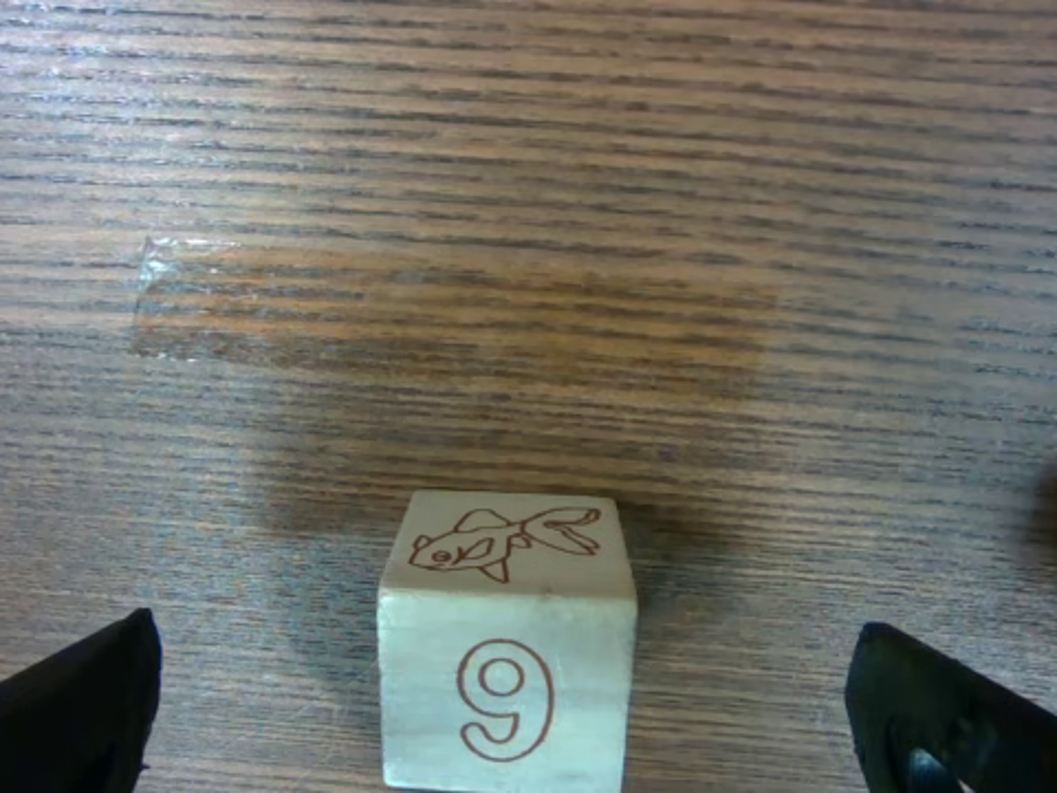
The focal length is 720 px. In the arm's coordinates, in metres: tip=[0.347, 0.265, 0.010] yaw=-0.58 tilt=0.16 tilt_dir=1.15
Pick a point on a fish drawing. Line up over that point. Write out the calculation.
Fish drawing: at (483, 538)
Spot straight below the gripper: (502, 656)
Offset right in the picture: about -0.003 m
Offset up in the picture: about 0.015 m
Picture right, in the arm's axes = (cos(yaw), sin(yaw)) = (cos(-0.58), sin(-0.58)) = (0.836, -0.548)
Picture up, in the arm's axes = (-sin(yaw), cos(yaw)) = (0.548, 0.836)
Move = offset right * picture right + offset up * picture up = -0.003 * (0.836, -0.548) + 0.015 * (0.548, 0.836) = (0.006, 0.014) m
New position = tip + move = (0.347, 0.265) + (0.006, 0.014) = (0.353, 0.279) m
Length of the move = sqrt(0.006^2 + 0.014^2) = 0.015 m
Lined up to begin with (within 0.02 m)? 0.015 < 0.02, so yes
